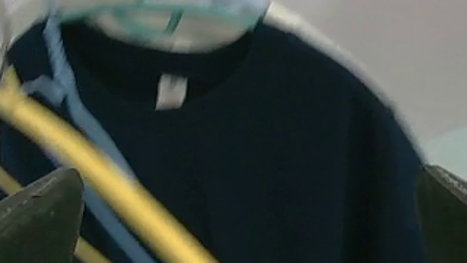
the t-shirt at [273, 154] approach depth from the fingertips: 17.3 centimetres
end effector lateral offset to the t-shirt at [273, 154]: 1.7 centimetres right
